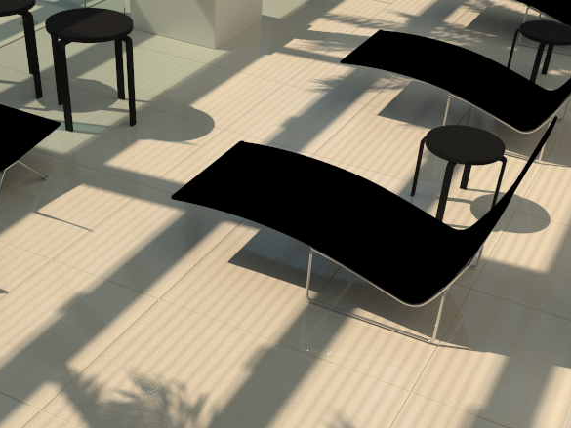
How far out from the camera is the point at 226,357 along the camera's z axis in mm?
4764

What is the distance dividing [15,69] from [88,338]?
4034 millimetres

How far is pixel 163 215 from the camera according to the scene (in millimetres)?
6025

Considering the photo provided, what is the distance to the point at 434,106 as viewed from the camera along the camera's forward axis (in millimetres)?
7912

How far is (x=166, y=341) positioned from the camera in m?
4.85

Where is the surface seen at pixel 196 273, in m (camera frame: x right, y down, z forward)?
(-0.57, 0.38, 5.45)

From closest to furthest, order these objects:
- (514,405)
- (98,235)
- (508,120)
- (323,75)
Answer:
(514,405) → (98,235) → (508,120) → (323,75)

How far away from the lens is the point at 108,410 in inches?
171

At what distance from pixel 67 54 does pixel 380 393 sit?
527 centimetres

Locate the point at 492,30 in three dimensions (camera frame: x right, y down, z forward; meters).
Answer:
(2.24, -1.95, 9.73)

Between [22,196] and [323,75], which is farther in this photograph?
[323,75]

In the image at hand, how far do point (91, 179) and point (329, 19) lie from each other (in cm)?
424

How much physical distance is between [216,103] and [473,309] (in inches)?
131

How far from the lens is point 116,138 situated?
698cm

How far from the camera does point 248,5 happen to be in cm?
917

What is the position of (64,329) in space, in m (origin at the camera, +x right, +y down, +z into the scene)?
(-1.29, 0.67, 4.88)

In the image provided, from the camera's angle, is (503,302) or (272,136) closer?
(503,302)

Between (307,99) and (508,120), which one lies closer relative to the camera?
(508,120)

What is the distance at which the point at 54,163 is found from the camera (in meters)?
6.57

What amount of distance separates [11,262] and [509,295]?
3.19m

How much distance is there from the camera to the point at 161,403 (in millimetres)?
4406

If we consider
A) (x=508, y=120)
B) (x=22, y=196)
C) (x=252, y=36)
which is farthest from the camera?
(x=252, y=36)

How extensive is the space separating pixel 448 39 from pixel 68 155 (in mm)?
4552
